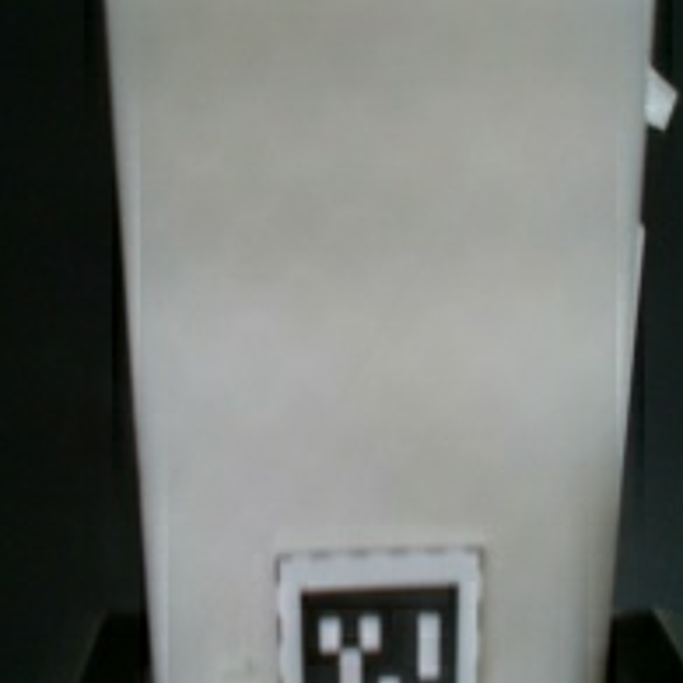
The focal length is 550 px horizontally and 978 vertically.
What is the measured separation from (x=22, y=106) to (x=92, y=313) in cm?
5.4

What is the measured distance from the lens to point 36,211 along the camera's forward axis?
0.774 feet

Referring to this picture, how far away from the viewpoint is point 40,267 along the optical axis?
9.46 inches

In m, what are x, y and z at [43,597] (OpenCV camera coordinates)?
(-0.145, 0.070, 0.270)

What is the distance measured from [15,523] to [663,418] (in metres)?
0.30

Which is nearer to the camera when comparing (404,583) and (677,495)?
(404,583)

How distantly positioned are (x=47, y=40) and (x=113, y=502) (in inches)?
4.59

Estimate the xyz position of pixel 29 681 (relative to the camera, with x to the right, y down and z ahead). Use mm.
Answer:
(-157, 96, 278)

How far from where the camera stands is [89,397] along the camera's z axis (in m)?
0.25

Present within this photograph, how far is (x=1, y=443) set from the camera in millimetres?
256

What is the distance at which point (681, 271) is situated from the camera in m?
0.23

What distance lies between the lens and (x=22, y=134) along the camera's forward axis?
0.23 meters

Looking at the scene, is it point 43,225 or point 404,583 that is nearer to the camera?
point 404,583

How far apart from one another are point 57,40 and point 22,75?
1.8 cm

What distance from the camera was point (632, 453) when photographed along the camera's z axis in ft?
0.80

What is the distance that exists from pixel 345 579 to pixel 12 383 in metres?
0.23

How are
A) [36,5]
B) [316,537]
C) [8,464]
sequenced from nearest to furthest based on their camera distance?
[316,537], [36,5], [8,464]

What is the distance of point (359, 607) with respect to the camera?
0.227 ft

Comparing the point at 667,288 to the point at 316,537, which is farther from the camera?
the point at 667,288

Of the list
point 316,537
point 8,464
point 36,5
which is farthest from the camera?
point 8,464

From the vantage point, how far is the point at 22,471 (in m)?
0.26

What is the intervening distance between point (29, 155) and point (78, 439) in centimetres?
7.3

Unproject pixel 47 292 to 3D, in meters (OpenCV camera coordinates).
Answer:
(-0.128, -0.012, 0.242)
